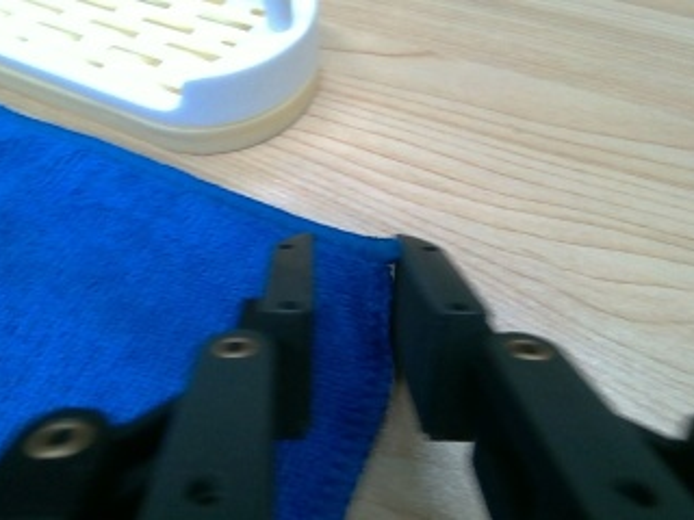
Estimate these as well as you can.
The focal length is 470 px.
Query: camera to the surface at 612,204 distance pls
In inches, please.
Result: 5.2 inches.
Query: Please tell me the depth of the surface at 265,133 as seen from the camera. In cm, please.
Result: Estimated at 13.7 centimeters.
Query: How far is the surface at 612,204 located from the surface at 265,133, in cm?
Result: Roughly 9.8 centimeters in a straight line.
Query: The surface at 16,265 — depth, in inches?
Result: Close to 4.0 inches.
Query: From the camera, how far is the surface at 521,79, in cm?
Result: 15.7 centimeters or so.
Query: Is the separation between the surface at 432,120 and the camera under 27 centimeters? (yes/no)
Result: Yes.
